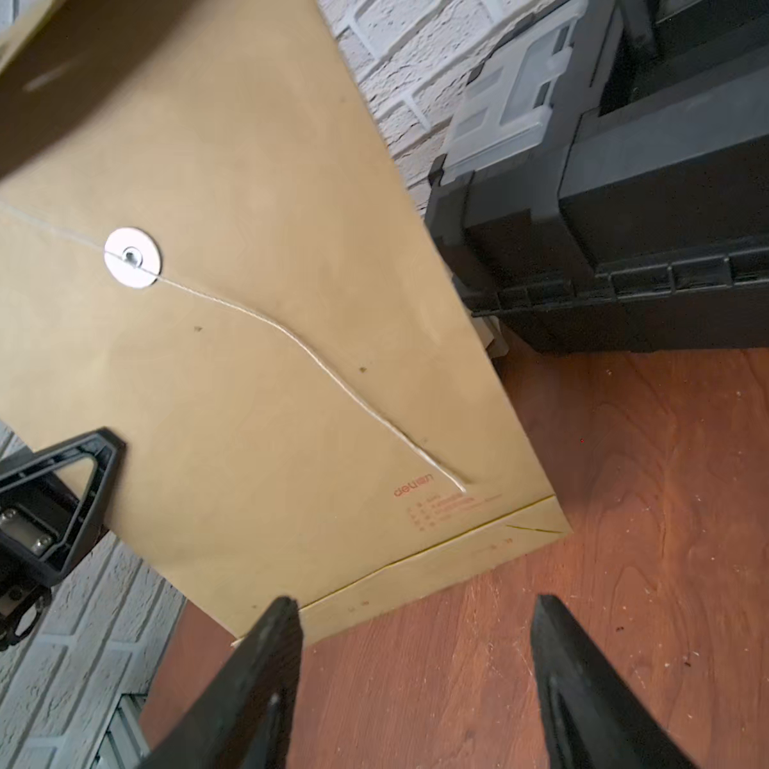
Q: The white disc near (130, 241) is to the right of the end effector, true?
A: No.
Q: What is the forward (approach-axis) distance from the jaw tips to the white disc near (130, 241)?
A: 124 mm.
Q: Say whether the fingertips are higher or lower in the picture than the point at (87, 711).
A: Higher.
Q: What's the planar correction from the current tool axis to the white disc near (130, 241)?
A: Left: 124 mm and up: 54 mm.
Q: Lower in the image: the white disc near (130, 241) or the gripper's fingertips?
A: The gripper's fingertips.
